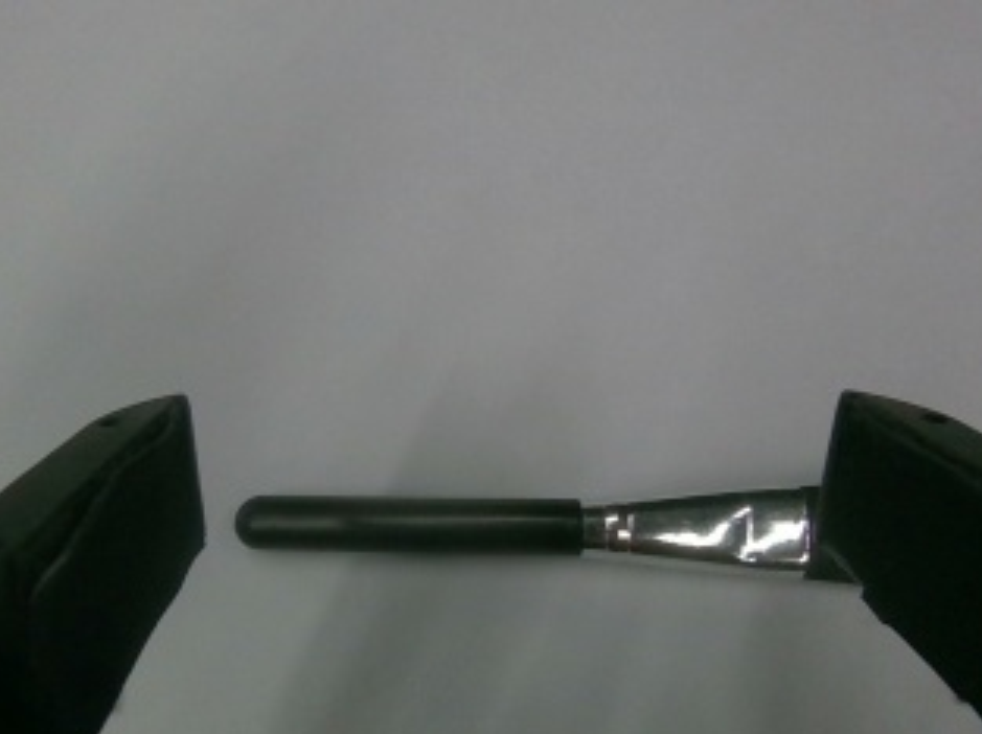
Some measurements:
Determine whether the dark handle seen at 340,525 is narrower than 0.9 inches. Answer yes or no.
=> Yes.
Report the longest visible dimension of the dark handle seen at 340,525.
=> About 2.9 inches.
